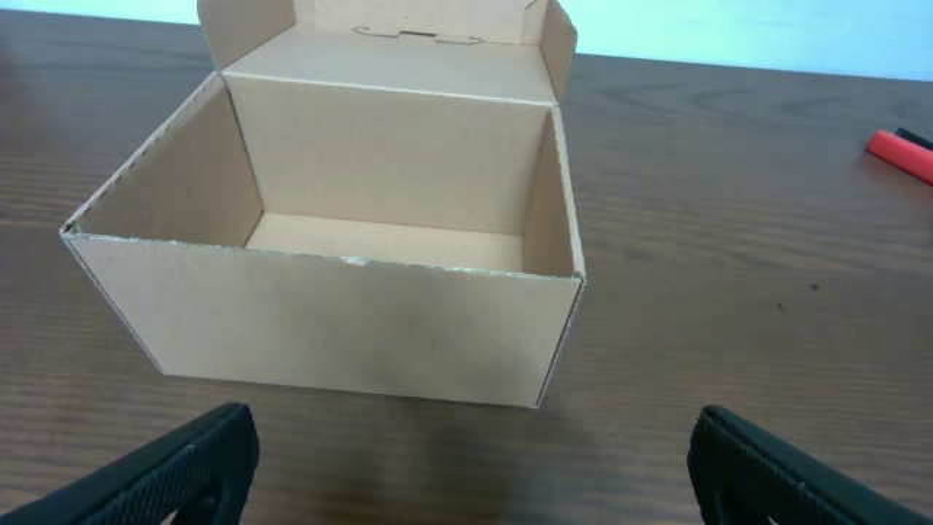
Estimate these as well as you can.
fingertips → the box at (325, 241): 24.6 centimeters.
